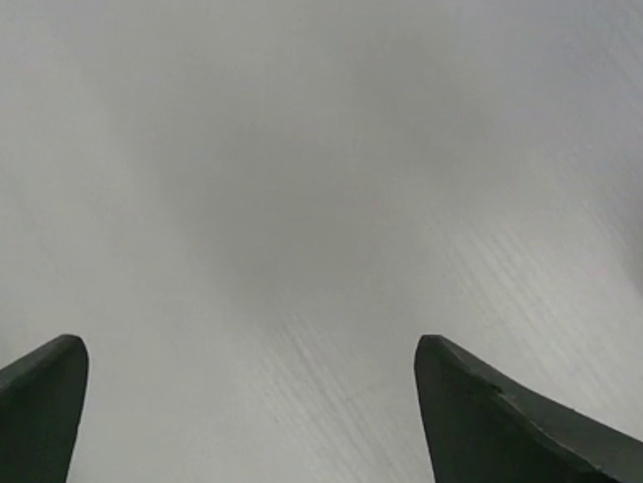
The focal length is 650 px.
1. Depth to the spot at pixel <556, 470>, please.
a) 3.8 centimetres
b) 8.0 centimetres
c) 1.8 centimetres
b
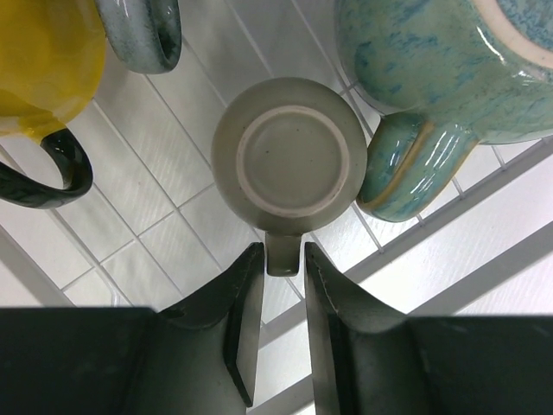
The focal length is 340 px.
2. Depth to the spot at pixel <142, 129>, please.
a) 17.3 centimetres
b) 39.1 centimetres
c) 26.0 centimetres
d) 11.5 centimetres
a
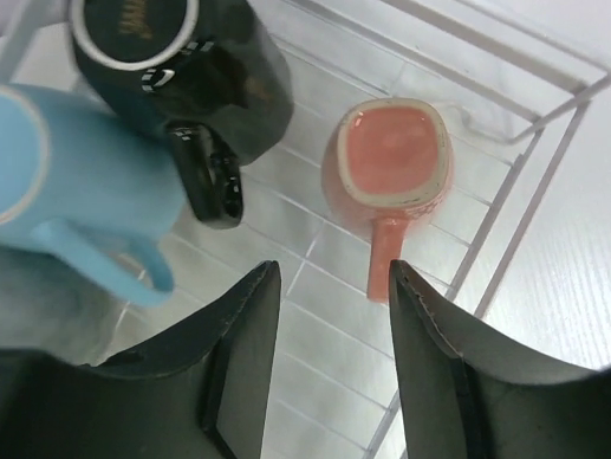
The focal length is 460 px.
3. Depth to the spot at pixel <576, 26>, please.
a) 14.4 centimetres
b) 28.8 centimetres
b
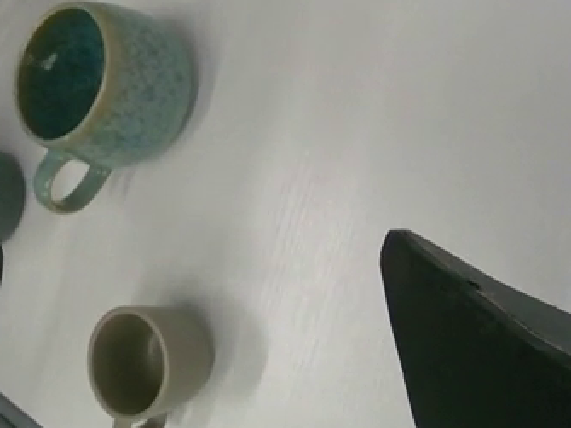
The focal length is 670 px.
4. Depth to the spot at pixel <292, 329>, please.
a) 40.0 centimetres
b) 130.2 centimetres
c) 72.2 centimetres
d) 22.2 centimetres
a
